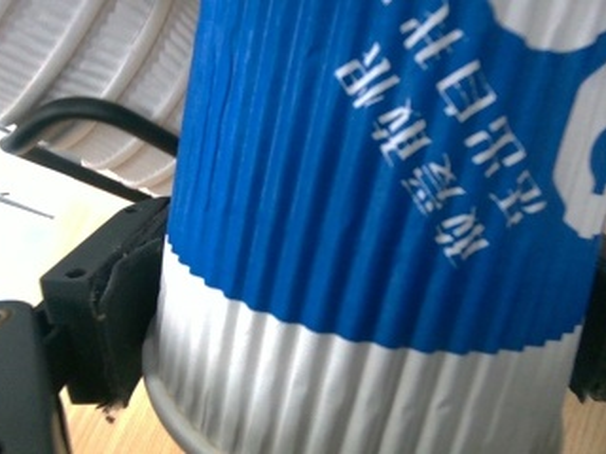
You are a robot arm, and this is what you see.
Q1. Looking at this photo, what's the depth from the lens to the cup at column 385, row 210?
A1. 4.6 cm

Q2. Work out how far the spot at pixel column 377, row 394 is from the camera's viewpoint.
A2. 4.9 cm

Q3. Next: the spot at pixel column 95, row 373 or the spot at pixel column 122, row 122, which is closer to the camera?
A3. The spot at pixel column 95, row 373

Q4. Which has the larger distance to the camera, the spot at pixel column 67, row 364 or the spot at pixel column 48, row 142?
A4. The spot at pixel column 48, row 142

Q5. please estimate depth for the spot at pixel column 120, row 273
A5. 6.8 cm

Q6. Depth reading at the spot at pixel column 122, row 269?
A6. 6.8 cm

